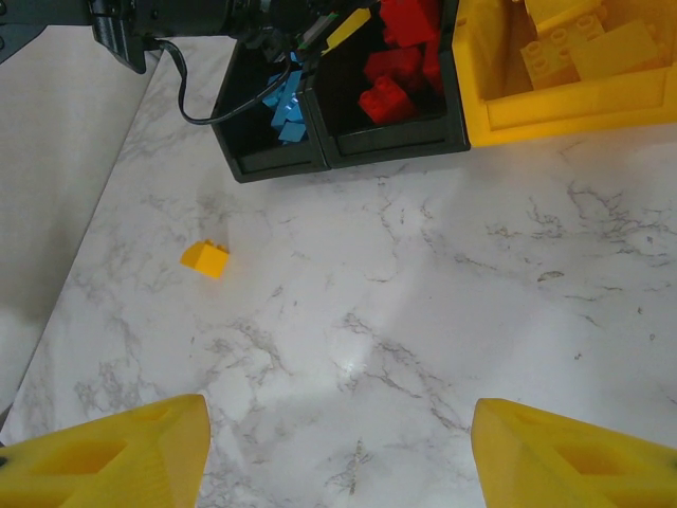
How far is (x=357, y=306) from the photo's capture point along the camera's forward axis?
32.6 cm

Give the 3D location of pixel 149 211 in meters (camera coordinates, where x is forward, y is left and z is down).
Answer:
(0.574, 0.261, -0.064)

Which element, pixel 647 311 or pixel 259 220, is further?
pixel 259 220

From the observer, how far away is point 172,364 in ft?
1.409

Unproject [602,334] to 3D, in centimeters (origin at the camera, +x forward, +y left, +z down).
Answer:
(22.8, -14.6, 4.3)

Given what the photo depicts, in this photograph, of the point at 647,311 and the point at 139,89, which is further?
the point at 139,89

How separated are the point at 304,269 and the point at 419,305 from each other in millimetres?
118

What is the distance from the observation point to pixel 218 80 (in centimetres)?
59.0

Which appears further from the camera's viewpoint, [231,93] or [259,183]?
[259,183]

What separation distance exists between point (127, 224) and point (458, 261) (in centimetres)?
49.6

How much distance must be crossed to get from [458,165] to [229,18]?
189 mm

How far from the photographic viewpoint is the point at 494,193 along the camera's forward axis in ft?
0.961

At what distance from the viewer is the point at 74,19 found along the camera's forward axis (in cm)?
17.0

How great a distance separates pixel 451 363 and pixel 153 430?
22.6 centimetres

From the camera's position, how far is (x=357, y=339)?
0.316 metres

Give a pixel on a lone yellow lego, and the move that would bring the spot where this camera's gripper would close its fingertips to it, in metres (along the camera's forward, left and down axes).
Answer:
[204,258], offset (0.324, 0.134, -0.035)

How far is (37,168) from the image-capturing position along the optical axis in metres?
0.675

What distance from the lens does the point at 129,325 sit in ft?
1.650
